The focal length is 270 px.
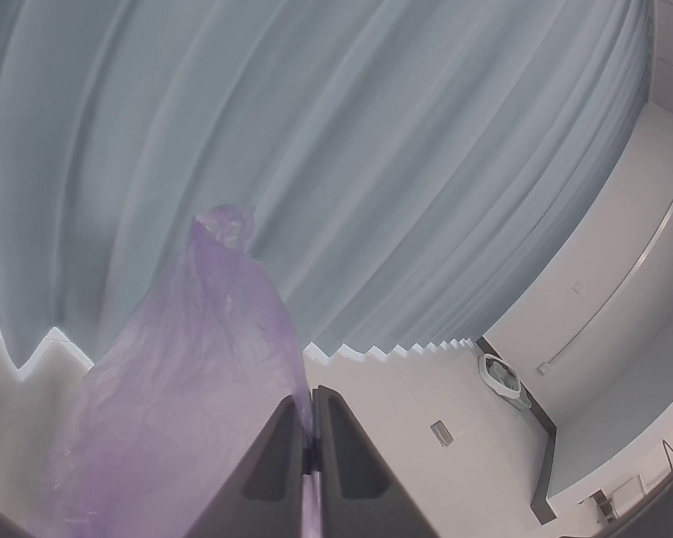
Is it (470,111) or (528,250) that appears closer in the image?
(470,111)

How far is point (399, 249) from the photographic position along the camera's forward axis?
0.823 metres

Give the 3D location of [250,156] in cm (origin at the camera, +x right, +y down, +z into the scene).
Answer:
(-12.9, -17.2, 38.3)

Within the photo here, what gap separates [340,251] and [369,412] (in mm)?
632

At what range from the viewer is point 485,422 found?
4.323ft

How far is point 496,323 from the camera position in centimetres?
198.2

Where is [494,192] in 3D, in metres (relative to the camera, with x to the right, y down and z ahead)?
(0.525, -0.241, 0.817)

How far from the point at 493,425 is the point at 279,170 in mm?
1714

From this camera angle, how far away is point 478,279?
3.944ft

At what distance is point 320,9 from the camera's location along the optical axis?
0.967 feet

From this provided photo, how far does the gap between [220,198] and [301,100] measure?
20.0 cm

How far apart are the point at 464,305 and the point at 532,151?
2.666 feet

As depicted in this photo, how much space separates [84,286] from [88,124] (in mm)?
314

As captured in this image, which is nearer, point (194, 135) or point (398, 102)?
point (194, 135)

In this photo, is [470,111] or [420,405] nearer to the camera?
[470,111]

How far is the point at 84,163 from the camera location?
0.886 feet

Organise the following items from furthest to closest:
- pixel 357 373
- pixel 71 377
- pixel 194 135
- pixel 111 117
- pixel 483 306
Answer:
1. pixel 483 306
2. pixel 357 373
3. pixel 71 377
4. pixel 194 135
5. pixel 111 117

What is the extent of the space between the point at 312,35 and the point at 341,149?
0.204 m

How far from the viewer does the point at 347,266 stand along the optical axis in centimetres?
71.3

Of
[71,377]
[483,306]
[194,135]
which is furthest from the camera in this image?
[483,306]

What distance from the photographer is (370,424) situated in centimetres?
90.5

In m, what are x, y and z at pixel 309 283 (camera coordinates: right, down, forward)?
(-0.073, 0.041, 0.743)

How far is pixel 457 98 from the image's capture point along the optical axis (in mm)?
542
